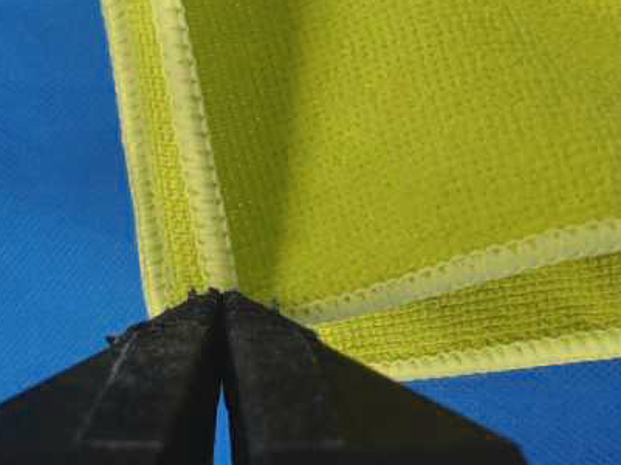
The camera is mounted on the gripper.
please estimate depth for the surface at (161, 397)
0.102 m.
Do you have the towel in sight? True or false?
True.
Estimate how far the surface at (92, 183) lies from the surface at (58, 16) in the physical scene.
0.041 m.
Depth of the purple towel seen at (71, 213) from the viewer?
I don't see any purple towel in this image.
